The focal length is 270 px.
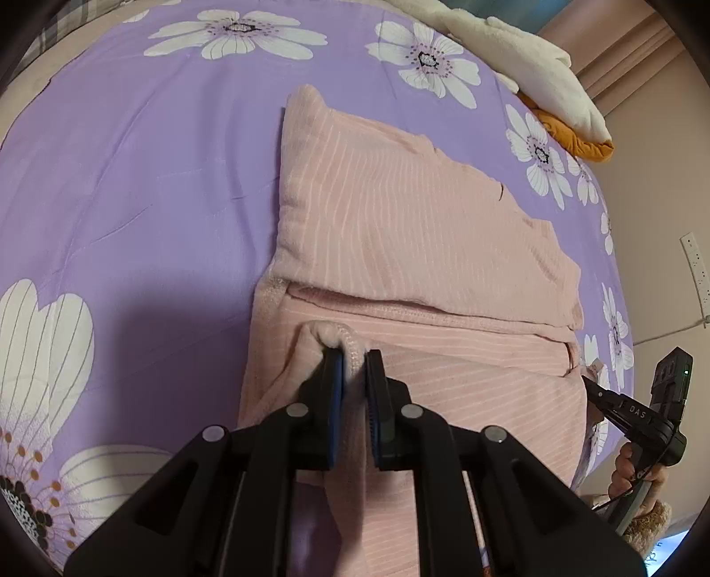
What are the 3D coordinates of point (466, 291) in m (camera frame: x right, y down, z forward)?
(0.072, 0.001, 0.168)

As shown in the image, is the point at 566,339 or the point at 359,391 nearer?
the point at 359,391

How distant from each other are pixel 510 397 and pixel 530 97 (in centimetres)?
75.6

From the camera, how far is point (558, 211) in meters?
0.385

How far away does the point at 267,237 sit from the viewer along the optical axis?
13.3 cm

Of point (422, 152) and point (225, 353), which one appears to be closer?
point (225, 353)

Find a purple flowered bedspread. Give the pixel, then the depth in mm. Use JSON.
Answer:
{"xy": [147, 169], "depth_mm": 111}

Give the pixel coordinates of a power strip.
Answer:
(697, 266)

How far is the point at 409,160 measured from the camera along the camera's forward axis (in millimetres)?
203

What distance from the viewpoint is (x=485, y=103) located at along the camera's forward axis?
376mm

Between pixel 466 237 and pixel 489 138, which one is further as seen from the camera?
pixel 489 138

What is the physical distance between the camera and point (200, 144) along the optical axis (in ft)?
0.433

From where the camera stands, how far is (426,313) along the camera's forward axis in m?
0.151

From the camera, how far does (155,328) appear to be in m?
0.093

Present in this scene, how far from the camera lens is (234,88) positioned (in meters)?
0.160

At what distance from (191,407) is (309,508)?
6.8cm

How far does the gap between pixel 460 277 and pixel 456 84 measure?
41.7cm

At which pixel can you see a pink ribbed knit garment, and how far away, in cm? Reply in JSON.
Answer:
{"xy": [413, 231], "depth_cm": 16.4}

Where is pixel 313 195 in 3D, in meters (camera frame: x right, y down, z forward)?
(-0.020, -0.045, 0.124)

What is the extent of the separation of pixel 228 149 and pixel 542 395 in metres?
0.274
